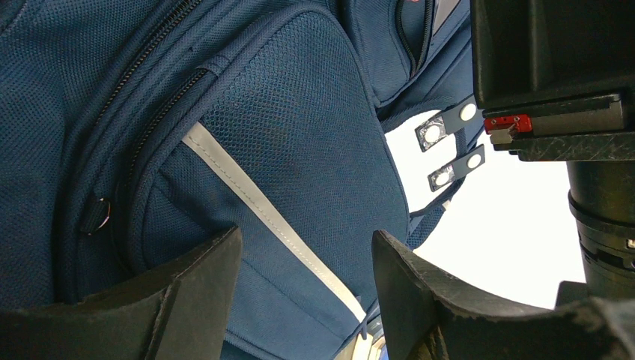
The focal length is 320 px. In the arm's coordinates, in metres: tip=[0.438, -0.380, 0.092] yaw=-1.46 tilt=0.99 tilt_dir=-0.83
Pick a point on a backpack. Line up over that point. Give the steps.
Backpack: at (199, 112)
Spot straight below the gripper: (281, 225)
Error right in the image ≈ -0.040 m
Error up in the image ≈ 0.058 m
Image right, in the arm's axes = (cos(yaw), sin(yaw)) = (cos(-1.46), sin(-1.46)) = (0.111, -0.994)
Image up, in the arm's axes = (-sin(yaw), cos(yaw)) = (0.994, 0.111)
Move = error right × image right + error up × image up = -0.040 × (0.111, -0.994) + 0.058 × (0.994, 0.111) = (0.053, 0.046) m
New position = tip + move = (0.438, -0.380) + (0.053, 0.046) = (0.491, -0.334) m
Distance to move = √(0.053² + 0.046²) = 0.070 m
Lined up to begin with (within 0.02 m)? 0.070 ≥ 0.02, so no
